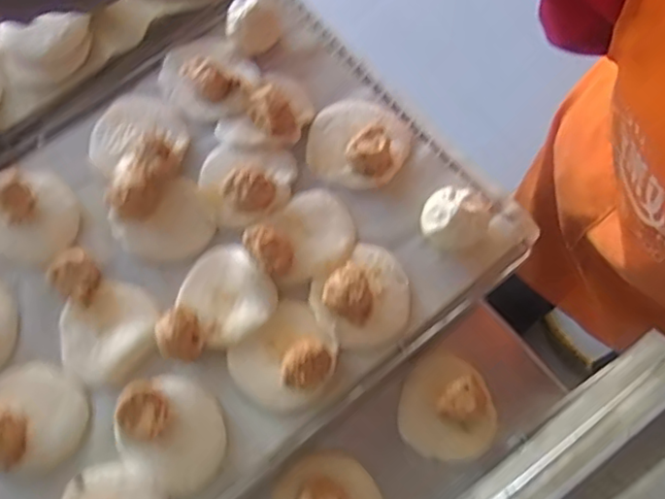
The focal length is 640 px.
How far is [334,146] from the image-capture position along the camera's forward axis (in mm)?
613

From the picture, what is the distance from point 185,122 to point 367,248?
8.73 inches

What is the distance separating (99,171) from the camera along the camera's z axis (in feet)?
2.044

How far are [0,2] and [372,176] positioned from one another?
0.325m

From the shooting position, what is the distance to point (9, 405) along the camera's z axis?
53.9 cm

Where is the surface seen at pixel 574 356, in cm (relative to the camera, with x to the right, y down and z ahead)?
(51.1, 22.7, 134.6)

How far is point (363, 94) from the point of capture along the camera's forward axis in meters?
0.630

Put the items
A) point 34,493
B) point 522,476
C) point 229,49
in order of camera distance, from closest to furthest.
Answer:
1. point 522,476
2. point 34,493
3. point 229,49

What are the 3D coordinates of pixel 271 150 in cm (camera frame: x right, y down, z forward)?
(-5.8, -9.4, 60.4)

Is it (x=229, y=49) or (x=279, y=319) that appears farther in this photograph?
(x=229, y=49)

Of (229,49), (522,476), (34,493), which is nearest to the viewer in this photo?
(522,476)

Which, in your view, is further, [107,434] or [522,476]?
[107,434]

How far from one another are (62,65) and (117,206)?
180 millimetres

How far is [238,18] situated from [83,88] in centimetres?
17.6

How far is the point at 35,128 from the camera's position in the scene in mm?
639

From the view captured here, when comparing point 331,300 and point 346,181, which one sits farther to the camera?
point 346,181

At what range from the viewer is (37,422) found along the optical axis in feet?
1.770

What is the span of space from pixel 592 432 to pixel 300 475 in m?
0.241

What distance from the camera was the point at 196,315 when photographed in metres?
0.550

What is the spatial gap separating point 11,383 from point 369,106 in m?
0.411

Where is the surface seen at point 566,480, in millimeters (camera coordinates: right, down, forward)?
(169, 166, 459)

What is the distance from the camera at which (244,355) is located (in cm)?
54.6

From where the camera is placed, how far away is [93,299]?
566mm
